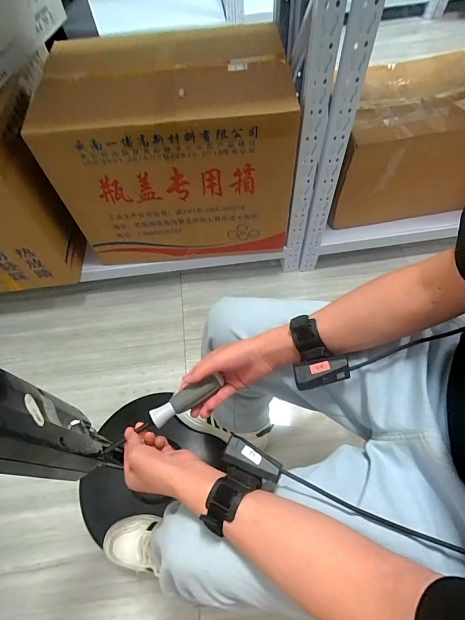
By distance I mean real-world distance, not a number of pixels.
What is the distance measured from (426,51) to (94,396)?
2.619 m

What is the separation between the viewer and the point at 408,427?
41.5 cm

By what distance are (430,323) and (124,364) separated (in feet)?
3.017

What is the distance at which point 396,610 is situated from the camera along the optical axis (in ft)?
0.863

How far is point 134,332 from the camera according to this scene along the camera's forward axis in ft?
3.827

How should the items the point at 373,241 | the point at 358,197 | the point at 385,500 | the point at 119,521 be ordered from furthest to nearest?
the point at 373,241
the point at 358,197
the point at 119,521
the point at 385,500

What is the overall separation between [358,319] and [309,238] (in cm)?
69.3

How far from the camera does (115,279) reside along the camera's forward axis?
1.242 metres

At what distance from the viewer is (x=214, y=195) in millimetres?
882

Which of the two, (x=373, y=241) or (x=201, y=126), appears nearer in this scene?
(x=201, y=126)

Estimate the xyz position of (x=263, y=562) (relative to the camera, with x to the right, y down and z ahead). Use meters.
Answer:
(0.030, 0.242, 0.331)

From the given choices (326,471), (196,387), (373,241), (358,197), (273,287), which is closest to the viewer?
(326,471)

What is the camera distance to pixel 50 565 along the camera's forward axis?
85.2cm

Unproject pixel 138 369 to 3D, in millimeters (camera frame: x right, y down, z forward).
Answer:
(-297, 189, 1093)

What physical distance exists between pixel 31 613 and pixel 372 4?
4.574 feet

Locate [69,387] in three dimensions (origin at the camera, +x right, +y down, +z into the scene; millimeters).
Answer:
(-508, 242, 1075)

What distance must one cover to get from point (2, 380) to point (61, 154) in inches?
24.57

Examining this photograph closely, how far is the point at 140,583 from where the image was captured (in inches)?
32.38

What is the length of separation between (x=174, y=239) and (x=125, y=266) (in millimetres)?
224

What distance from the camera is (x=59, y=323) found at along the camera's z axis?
1221 mm

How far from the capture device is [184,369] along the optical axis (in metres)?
1.095

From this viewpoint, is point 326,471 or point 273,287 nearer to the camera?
point 326,471
